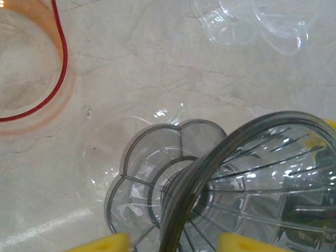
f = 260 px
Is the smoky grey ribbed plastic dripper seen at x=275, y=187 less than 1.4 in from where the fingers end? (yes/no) No.
